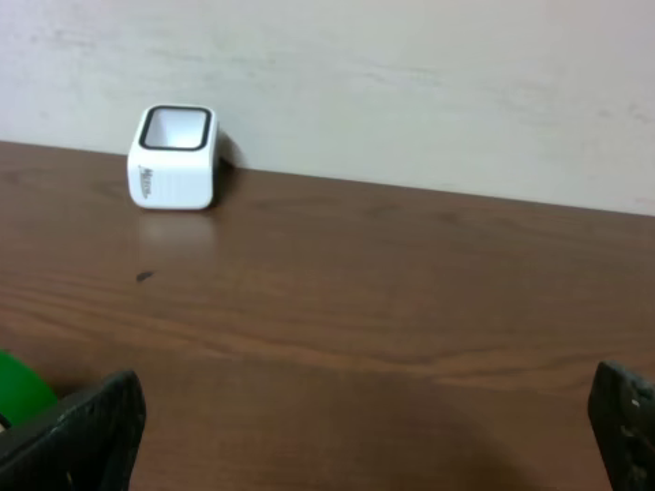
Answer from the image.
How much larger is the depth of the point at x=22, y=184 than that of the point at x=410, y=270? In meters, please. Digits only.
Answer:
0.104
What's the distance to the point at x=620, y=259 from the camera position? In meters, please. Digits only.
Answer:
0.469
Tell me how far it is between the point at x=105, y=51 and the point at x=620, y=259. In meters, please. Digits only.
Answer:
0.653
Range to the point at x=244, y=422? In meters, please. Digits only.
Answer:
0.279
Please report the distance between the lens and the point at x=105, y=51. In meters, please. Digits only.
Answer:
0.555
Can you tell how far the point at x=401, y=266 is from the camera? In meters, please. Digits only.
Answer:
0.434
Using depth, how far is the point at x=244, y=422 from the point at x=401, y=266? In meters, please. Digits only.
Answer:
0.218
